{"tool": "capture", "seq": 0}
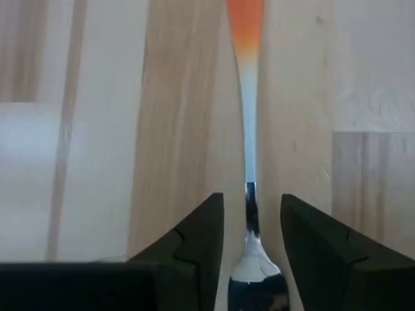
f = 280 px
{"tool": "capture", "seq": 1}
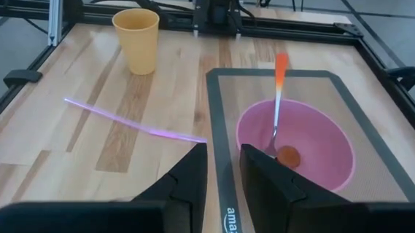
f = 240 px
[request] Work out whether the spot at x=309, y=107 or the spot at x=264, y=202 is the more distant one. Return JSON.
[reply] {"estimate": "spot at x=309, y=107"}
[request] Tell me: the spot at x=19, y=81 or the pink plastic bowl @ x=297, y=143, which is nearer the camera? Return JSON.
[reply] {"estimate": "pink plastic bowl @ x=297, y=143"}
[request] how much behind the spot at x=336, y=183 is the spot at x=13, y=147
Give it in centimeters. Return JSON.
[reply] {"estimate_cm": 5.9}
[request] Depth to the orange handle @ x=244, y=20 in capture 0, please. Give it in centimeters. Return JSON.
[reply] {"estimate_cm": 12.9}
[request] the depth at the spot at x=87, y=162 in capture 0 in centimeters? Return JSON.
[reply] {"estimate_cm": 14.3}
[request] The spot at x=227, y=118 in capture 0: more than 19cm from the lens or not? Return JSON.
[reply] {"estimate": false}
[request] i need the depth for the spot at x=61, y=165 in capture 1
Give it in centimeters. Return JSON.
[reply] {"estimate_cm": 32.8}
